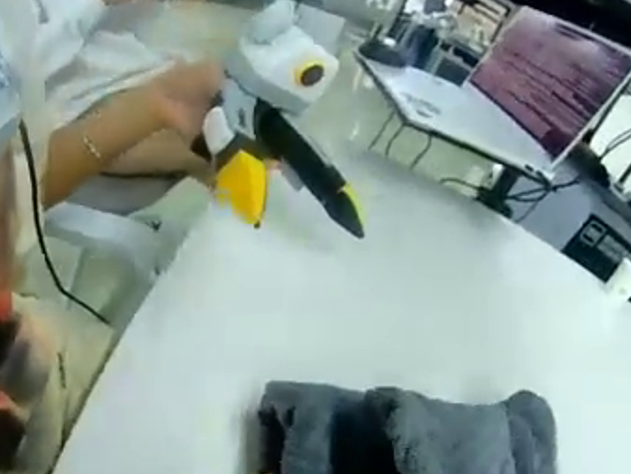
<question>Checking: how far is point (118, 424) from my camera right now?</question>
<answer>184 millimeters</answer>
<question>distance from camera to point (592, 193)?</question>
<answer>1778 millimeters</answer>
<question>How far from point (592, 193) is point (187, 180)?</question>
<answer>2022 millimeters</answer>
